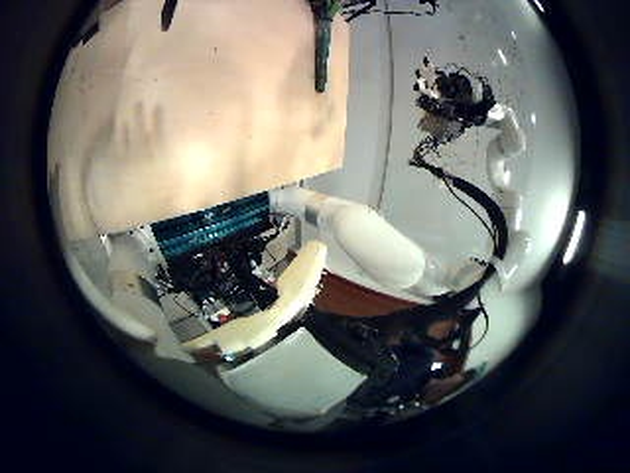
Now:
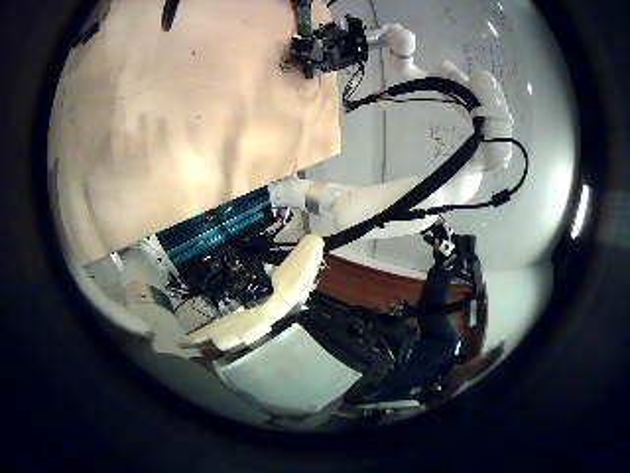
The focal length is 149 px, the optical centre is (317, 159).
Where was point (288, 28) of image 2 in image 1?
[306, 40]
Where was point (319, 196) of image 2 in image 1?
[319, 207]
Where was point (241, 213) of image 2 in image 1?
[238, 215]
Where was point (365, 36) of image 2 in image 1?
moved
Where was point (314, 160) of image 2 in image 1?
[316, 171]
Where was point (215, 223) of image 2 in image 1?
[212, 221]
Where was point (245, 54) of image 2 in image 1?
[261, 59]
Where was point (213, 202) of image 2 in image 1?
[214, 200]
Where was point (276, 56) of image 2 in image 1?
[289, 64]
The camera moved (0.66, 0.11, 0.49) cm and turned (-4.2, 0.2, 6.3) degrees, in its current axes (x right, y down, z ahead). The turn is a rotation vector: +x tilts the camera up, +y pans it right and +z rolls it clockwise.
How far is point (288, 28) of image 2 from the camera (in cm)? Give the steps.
In image 1: (306, 40)
Lens distortion: too large to triangulate
Depth ~ 36.5 cm
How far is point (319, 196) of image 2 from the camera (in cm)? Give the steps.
In image 1: (319, 207)
Lens distortion: small
Corrected for the turn = (319, 207) rotated by (4.2, -0.2, -6.3) degrees = (323, 195)
Parallax in x = 323 - 319 = 4 px, too small to triangulate
Depth ~ 37.9 cm
